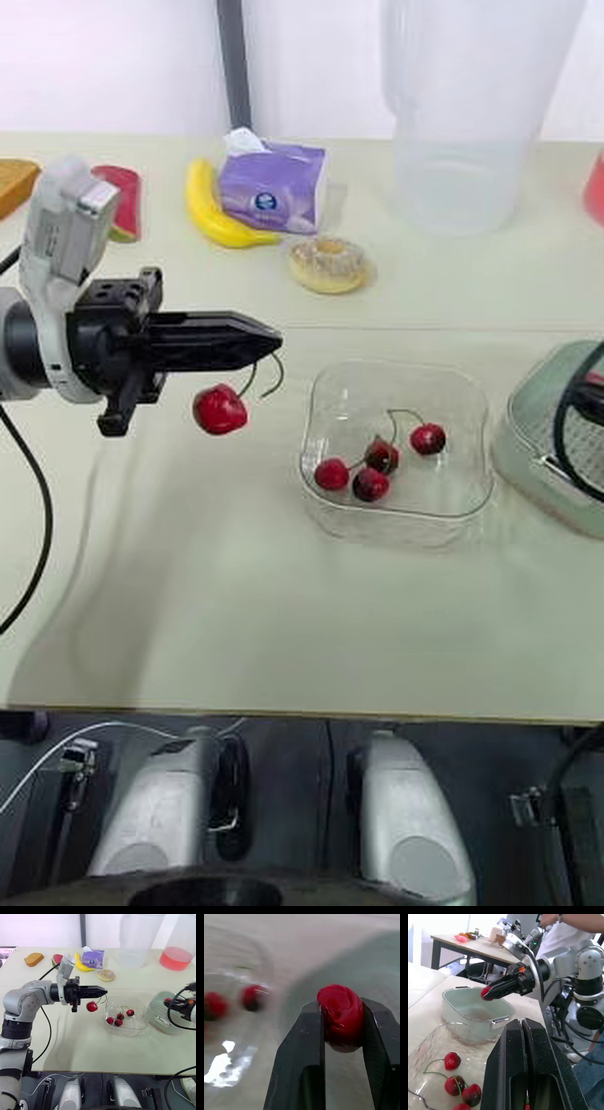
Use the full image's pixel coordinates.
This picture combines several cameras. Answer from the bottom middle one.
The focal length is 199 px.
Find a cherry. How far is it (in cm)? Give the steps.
Location: (340, 1016)
Endpoints: (336, 984), (350, 1052)
Apparent size = √((350 − 336)² + (1052 − 984)²) = 69 px
Physical size ≈ 3.0 cm
Distance = focal length × physical size ÷ apparent size = 199 × 3.0 ÷ 69 = 8.7 cm
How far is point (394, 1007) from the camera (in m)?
0.207
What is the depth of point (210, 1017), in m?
0.227
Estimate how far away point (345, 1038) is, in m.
0.080
